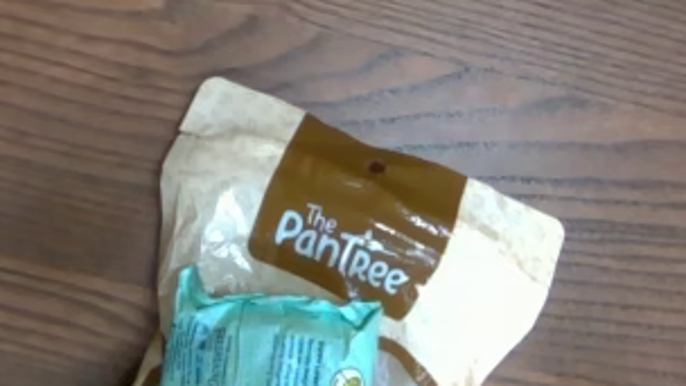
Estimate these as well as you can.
> If you measured straight from the surface at 260,211 to the surface at 391,204 with a ruler, what would you get? [cm] Tell me briefly.
Around 4.9 centimetres, point to point.
> From the camera's point of view, is the surface at 260,211 more than 70 centimetres away?
No
> What is the depth value of the surface at 635,183? [cm] Tell me briefly.
Roughly 32.6 centimetres from the viewpoint.
> Distance of the surface at 635,183 relative to the surface at 368,172? [cm] Tell me briefly.
About 12.5 centimetres apart.
